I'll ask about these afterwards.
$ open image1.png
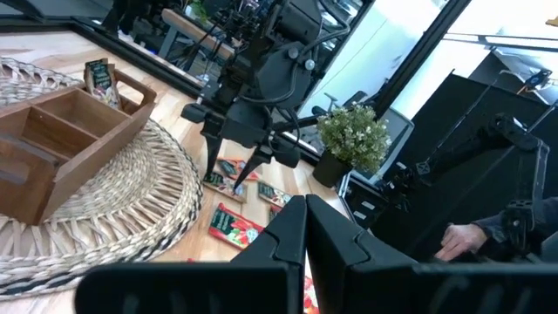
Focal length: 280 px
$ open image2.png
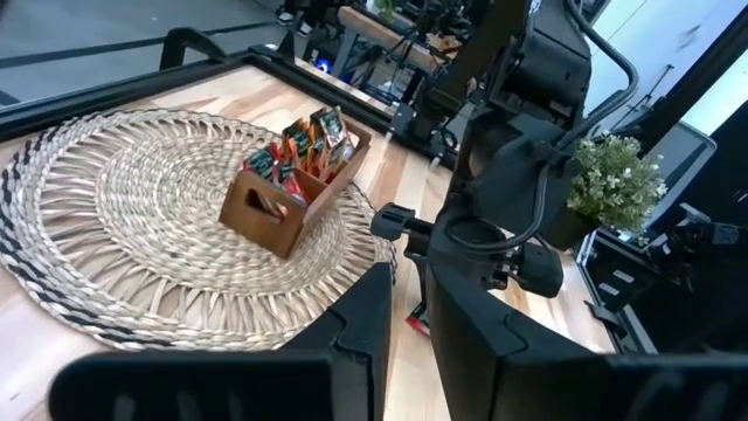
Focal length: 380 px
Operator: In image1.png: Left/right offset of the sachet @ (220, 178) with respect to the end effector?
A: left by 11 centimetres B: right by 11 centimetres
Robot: A: left by 11 centimetres
